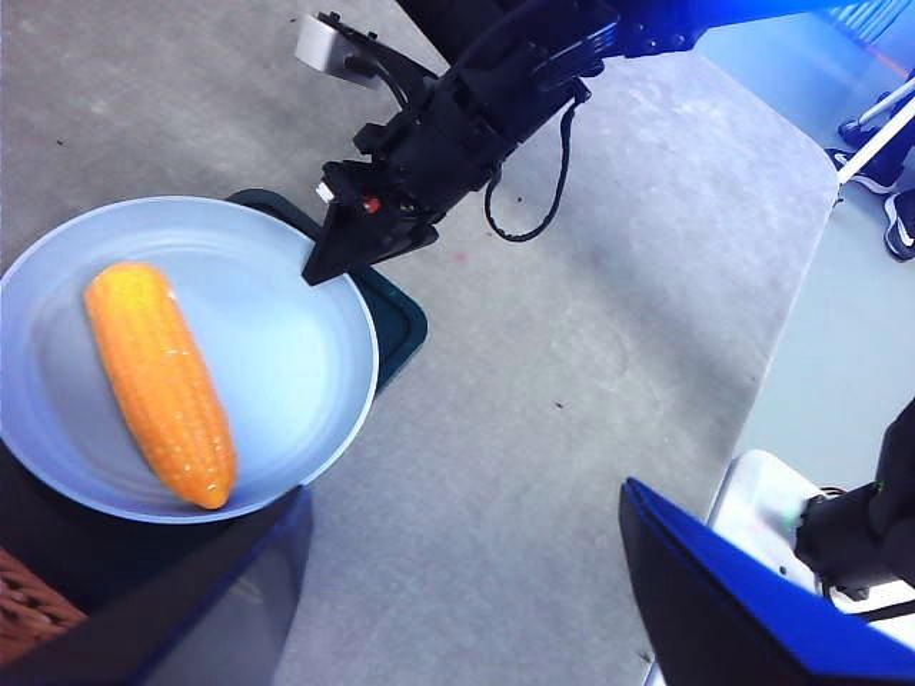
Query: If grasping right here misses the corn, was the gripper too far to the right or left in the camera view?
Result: right
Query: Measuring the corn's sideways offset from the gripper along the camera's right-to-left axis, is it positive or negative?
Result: positive
